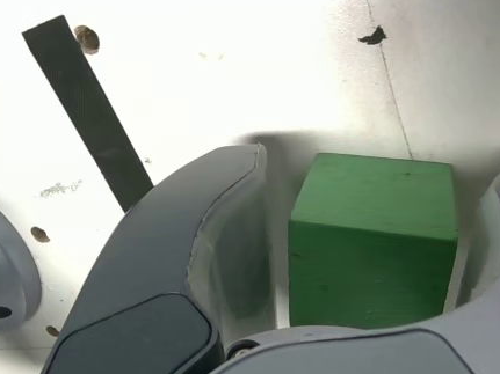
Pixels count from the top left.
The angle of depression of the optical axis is 54 deg.
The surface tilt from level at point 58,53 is 0 deg.
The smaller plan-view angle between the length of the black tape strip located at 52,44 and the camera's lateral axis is 67 deg.
